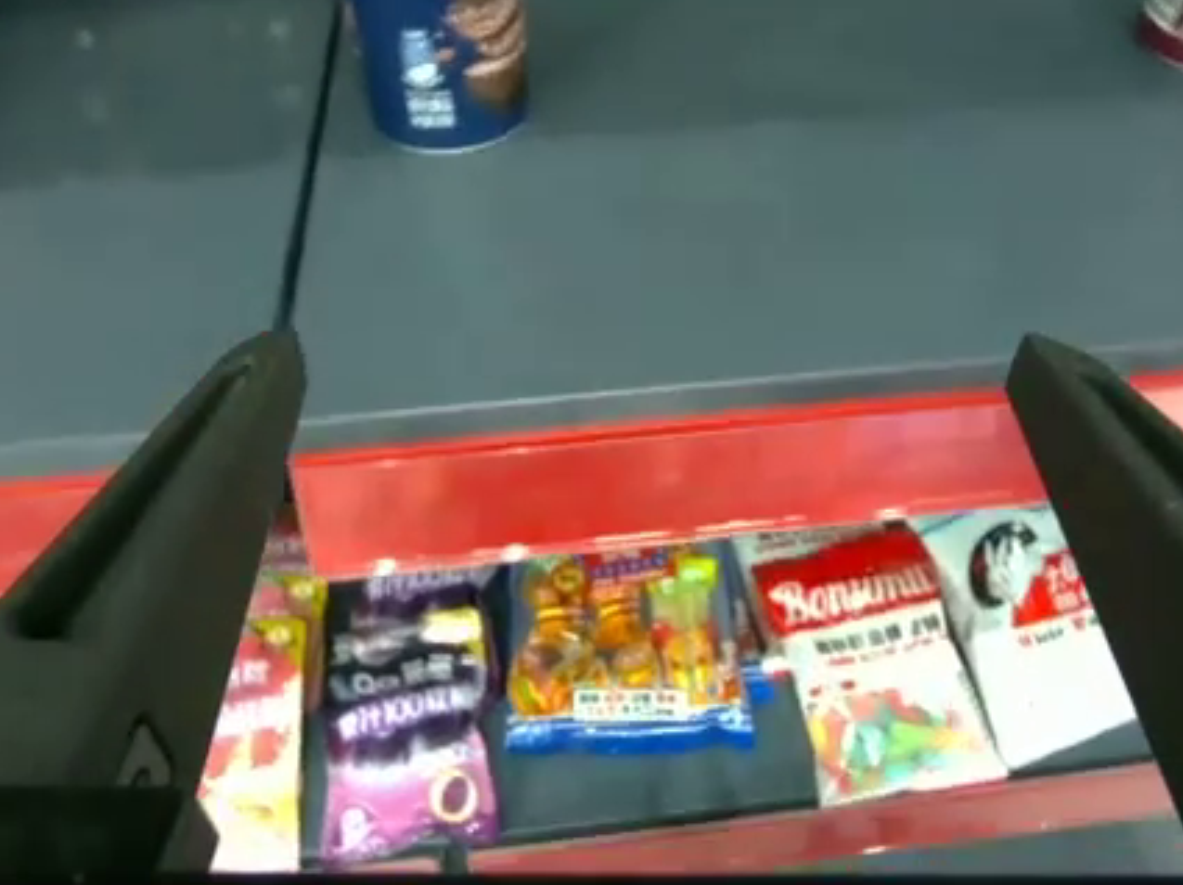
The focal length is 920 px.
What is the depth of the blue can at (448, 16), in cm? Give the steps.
Actual size ≈ 6.0 cm
Opposite edges: (354, 21), (524, 12)
Size in the image = √((524 - 354)² + (21 - 12)²) = 170 px
Depth = focal length · actual size / size in the image = 920 · 6.0 / 170 = 32.5 cm
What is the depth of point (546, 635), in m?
0.607
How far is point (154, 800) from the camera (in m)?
0.063
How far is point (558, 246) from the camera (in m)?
0.309
